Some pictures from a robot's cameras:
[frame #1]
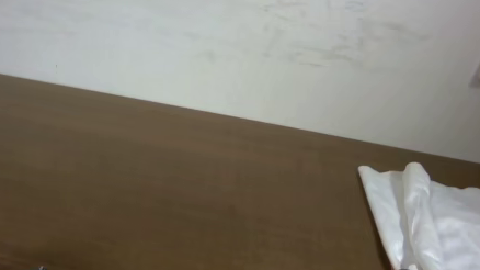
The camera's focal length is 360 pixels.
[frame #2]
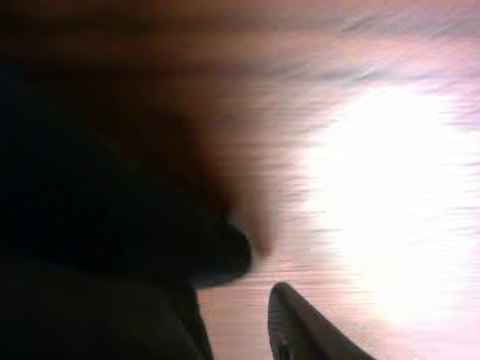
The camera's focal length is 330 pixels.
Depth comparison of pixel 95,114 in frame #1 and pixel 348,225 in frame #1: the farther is pixel 95,114 in frame #1.
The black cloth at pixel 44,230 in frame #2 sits 66 millimetres from the camera.
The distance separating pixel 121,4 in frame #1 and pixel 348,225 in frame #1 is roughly 472 millimetres.
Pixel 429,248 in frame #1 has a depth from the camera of 359 millimetres.
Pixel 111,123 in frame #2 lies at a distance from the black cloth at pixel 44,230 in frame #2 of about 27 millimetres.
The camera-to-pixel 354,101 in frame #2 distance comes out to 69 millimetres.
